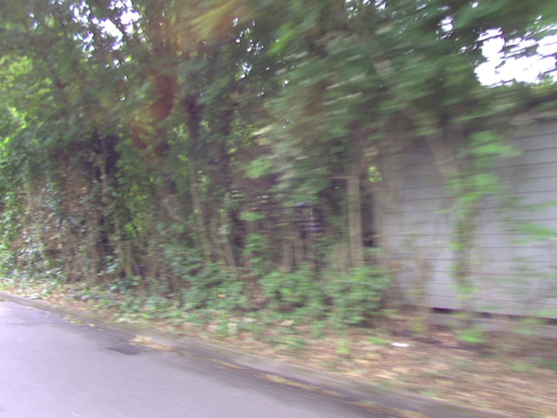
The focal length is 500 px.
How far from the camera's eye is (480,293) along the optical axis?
4962 mm

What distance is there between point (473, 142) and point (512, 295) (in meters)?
1.56

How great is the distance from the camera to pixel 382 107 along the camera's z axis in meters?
4.87

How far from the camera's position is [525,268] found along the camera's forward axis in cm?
390

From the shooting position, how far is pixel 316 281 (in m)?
5.80

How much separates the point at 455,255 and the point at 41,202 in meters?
9.09

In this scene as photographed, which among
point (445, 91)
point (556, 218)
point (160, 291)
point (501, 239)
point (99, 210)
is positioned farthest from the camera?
point (99, 210)

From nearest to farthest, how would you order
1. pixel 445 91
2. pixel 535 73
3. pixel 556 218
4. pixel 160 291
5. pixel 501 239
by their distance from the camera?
1. pixel 535 73
2. pixel 445 91
3. pixel 556 218
4. pixel 501 239
5. pixel 160 291

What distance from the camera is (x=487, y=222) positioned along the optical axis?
4.57 metres

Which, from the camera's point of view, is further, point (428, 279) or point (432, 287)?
point (432, 287)

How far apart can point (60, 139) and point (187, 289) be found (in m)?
3.76

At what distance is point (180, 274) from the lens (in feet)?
27.0

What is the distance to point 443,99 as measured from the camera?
446cm

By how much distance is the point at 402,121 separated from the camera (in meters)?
4.70

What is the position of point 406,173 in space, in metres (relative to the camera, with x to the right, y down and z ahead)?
(1.44, -0.39, 5.47)

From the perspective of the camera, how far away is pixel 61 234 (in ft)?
33.2

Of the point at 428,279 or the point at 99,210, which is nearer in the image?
the point at 428,279

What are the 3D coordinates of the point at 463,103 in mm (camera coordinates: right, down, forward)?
(1721, -952, 4502)

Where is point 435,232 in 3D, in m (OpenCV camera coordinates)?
(1.73, 0.25, 5.36)

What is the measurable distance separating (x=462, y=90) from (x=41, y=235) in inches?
368

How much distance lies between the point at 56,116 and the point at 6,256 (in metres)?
5.33

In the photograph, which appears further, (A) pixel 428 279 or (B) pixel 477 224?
(A) pixel 428 279

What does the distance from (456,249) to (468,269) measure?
31.8 inches
